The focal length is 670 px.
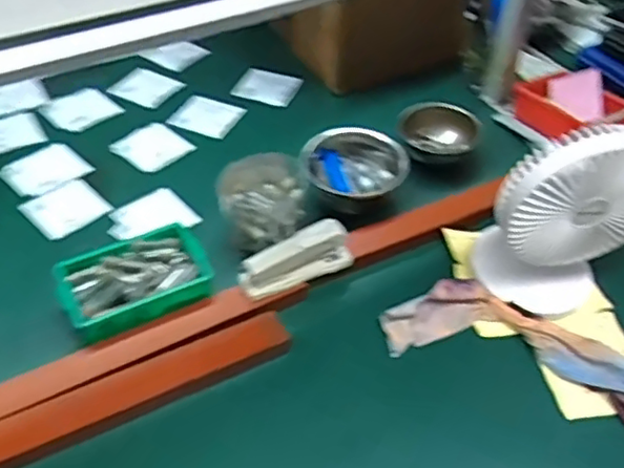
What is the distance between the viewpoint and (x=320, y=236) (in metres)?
0.71

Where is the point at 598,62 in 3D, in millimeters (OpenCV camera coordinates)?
(446, -267, 1041)

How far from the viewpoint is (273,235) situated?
772 mm

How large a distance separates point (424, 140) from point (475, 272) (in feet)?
0.78

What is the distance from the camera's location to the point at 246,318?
721mm

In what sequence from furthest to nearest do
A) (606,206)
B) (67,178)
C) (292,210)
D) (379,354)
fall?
(67,178) → (292,210) → (379,354) → (606,206)

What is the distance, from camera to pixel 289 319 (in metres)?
0.71

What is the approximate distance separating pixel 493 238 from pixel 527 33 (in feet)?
1.83

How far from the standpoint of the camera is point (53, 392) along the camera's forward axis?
0.64 metres

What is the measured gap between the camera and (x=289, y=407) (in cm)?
71.7

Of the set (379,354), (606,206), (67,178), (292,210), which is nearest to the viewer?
(606,206)

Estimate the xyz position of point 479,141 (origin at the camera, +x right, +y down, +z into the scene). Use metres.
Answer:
(0.227, -0.126, 0.909)

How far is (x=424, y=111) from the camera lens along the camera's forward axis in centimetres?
91.9

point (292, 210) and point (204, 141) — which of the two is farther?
point (204, 141)

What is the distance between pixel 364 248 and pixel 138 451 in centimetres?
33.0

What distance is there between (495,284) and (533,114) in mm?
304

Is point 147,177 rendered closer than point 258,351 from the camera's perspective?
No

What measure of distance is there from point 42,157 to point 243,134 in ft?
0.91

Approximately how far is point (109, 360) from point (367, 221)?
1.095ft

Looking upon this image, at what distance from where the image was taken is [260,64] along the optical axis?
1.07 m

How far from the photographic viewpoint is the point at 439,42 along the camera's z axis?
1.05 meters

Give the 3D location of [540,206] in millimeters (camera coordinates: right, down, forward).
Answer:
(216, -26, 632)

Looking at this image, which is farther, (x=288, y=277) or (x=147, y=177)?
(x=147, y=177)
